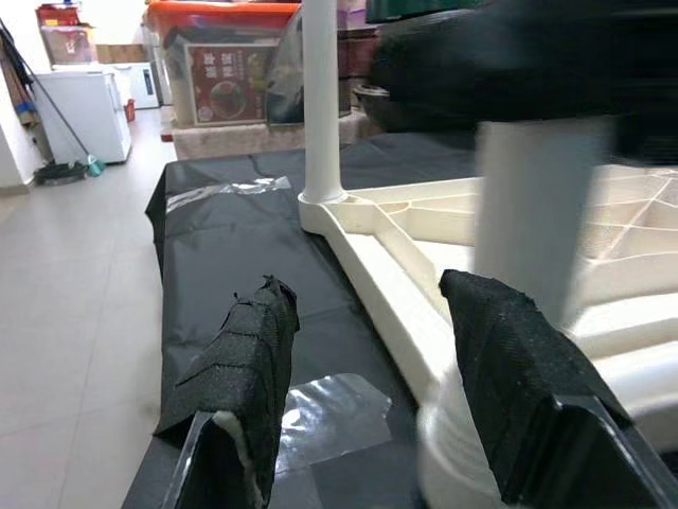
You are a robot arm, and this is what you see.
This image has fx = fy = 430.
Q1. Depth to pixel <324, 299>, please. Tell me briefly.
A1. About 33.9cm.

Q2. So how far is pixel <324, 299> from pixel <306, 263>? Tell me briefly.
A2. Just about 6.5cm.

Q3. Tell which is farther away: pixel <377, 434> or pixel <198, 274>. Answer in a sentence.
A3. The more distant is pixel <198, 274>.

Q4. Tell me the distance from the viewpoint to pixel <350, 435>. Answer in a sentence.
A4. The camera is 22.2cm from pixel <350, 435>.

Q5. Would pixel <210, 399> be more than 3.4cm from the camera in this shot? Return a boolean.
A5. True

Q6. In this picture, how far from the camera is pixel <555, 421>? Answer in a sentence.
A6. The depth is 6.1cm.

Q7. What's the z-distance of pixel <306, 263> from the camera? Answer in a sentence.
A7. It's roughly 39.5cm from the lens.

